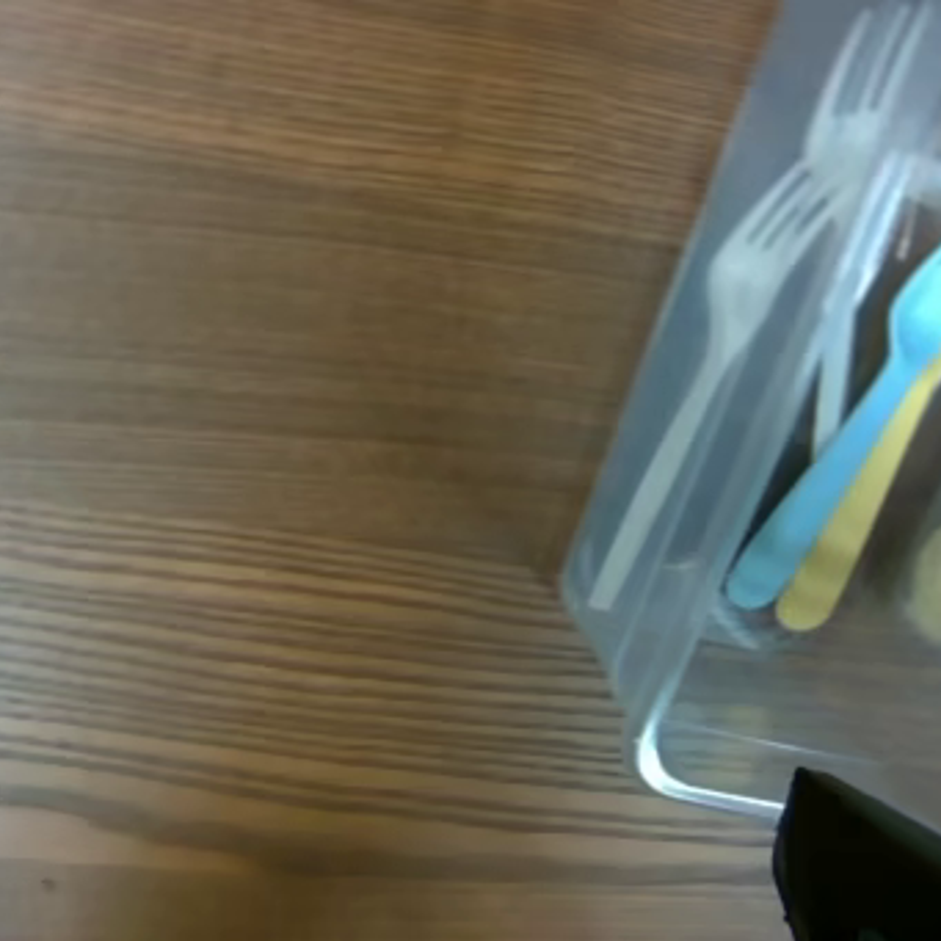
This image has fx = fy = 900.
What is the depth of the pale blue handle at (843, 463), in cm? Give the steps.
Real size ≈ 10.7 cm
Edges: (737, 605), (914, 369)
Size in the image = √((914 - 737)² + (605 - 369)²) = 295 px
Depth = focal length · real size / size in the image = 900 · 10.7 / 295 = 32.6 cm
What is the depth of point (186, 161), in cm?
27.8
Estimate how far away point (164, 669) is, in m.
0.33
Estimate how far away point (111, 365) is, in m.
0.29
